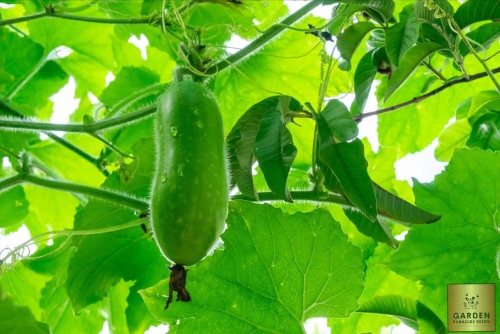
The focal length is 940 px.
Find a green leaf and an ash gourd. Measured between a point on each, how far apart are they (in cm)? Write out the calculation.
Green leaf: at (267, 275), depth ≈ 87.7 cm
Ash gourd: at (188, 180), depth ≈ 78.9 cm
Offset in the image plane ≈ 11.3 cm
Depth offset = 87.7 − 78.9 = 8.8 cm
Distance = √(offset in the image plane² + depth offset²) = √(11.3² + 8.8²) = 14.3 cm
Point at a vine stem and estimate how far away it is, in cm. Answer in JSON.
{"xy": [299, 197], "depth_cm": 96.0}
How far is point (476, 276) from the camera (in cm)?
95.4
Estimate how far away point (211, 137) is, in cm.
82.9
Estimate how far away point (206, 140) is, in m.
0.821
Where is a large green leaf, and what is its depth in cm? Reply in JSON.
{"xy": [118, 243], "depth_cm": 112.2}
